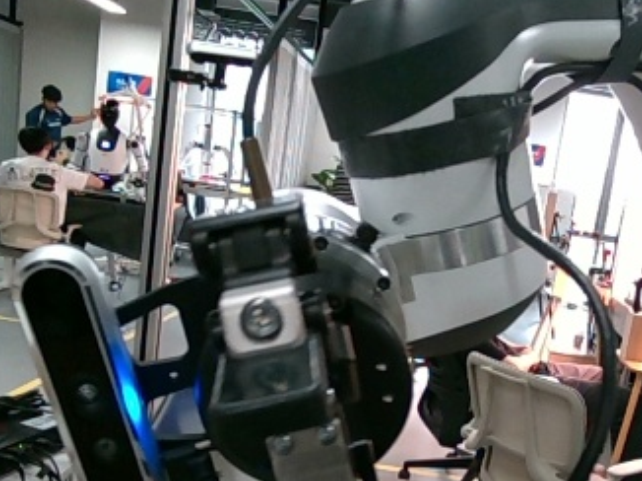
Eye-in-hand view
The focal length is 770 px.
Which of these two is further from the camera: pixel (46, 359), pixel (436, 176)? pixel (436, 176)
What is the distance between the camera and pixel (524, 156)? approximately 0.371 m
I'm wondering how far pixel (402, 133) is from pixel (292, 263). approximately 0.163 m
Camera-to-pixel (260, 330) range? approximately 0.205 m
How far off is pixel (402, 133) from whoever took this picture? approximately 0.366 m
